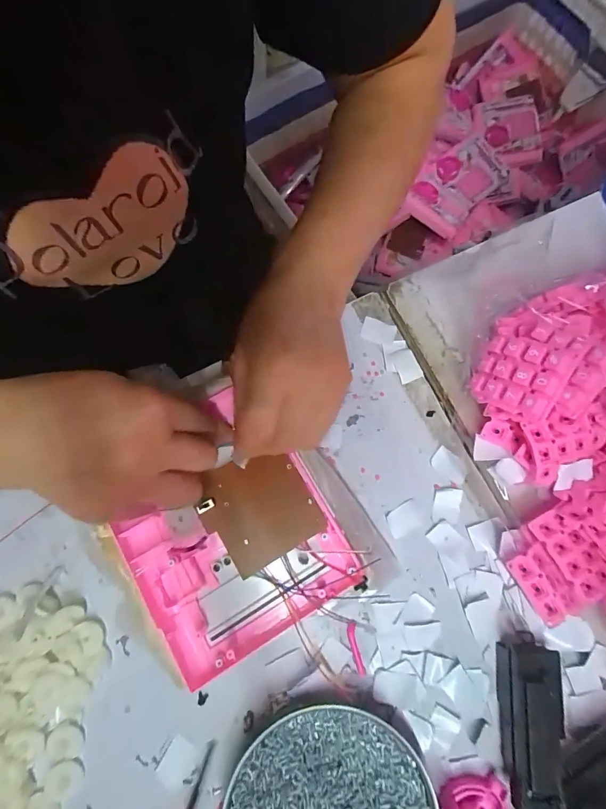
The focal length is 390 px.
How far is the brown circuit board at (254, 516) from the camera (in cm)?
27.1
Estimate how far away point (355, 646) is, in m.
0.287
